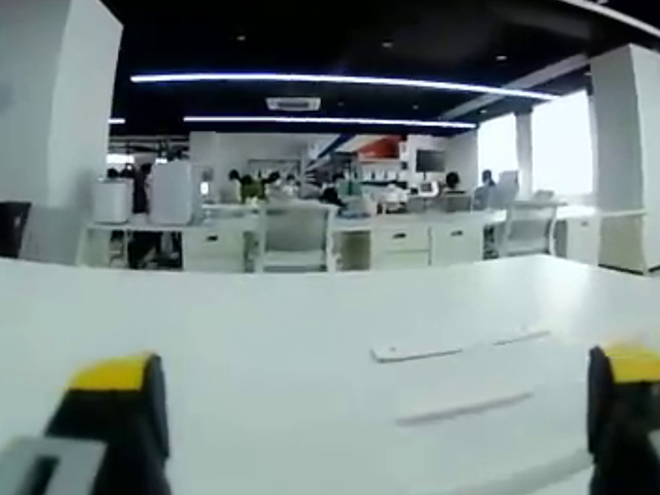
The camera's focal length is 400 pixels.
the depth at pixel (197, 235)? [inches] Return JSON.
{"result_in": 94.6}
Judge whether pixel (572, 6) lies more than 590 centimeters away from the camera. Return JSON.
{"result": false}
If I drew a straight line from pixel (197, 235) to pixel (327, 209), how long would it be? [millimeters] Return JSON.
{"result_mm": 838}
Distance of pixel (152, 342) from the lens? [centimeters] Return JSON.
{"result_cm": 57.7}
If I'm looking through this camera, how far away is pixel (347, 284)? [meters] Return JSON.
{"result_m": 0.998}
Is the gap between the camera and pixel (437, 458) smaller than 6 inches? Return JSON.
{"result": false}
